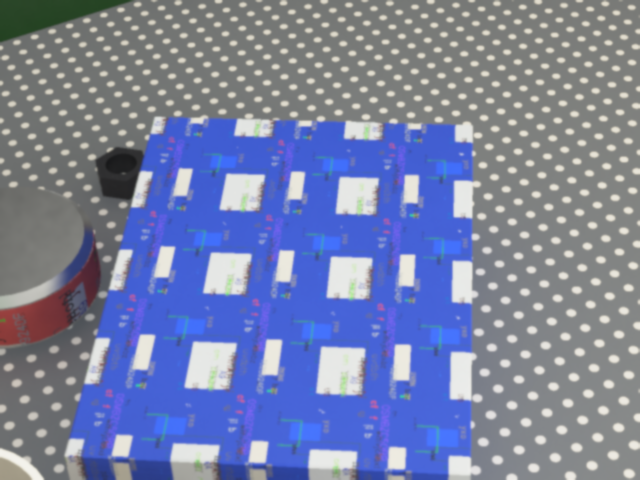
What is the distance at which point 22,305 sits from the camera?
2.140 ft

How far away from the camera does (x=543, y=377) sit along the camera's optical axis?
0.651 meters

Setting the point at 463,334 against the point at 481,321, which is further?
the point at 481,321

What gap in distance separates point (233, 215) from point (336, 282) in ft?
0.211

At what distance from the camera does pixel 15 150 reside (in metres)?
0.782

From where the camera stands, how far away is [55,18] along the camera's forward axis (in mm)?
1075

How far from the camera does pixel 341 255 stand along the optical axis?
623mm

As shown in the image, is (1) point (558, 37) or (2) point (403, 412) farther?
(1) point (558, 37)

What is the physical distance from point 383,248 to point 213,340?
9.0 cm

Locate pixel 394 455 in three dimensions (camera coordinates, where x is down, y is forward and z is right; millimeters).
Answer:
(83, 542, 29)

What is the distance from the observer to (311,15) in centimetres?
86.7

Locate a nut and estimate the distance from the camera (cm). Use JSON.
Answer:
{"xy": [114, 169], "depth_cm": 76.1}

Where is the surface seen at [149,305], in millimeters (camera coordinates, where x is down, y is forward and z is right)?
(28, 604, -73)

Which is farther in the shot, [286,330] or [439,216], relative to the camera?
[439,216]

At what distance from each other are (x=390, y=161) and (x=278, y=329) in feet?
0.387

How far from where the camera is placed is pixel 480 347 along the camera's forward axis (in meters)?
0.665

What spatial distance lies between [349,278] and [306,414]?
7.7 cm

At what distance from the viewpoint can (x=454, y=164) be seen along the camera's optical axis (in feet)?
2.181
